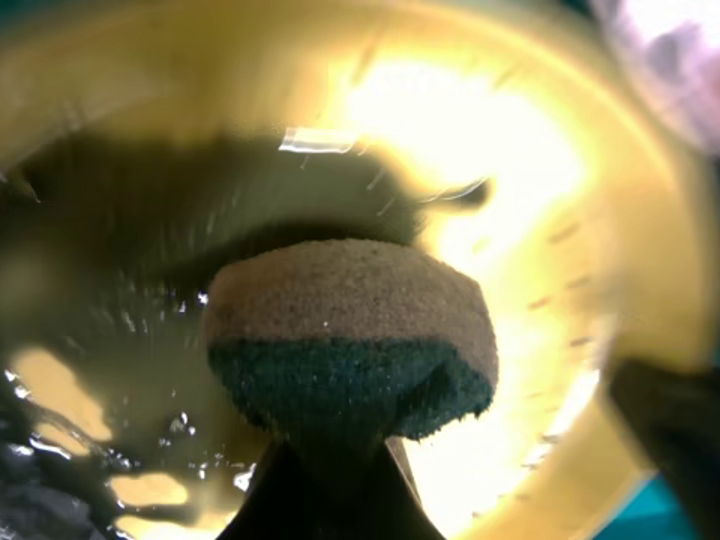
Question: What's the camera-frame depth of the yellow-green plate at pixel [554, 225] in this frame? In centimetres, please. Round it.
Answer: It's about 11 centimeters away.

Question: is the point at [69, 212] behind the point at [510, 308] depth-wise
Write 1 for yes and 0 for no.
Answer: 0

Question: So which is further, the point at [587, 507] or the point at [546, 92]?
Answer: The point at [587, 507] is more distant.

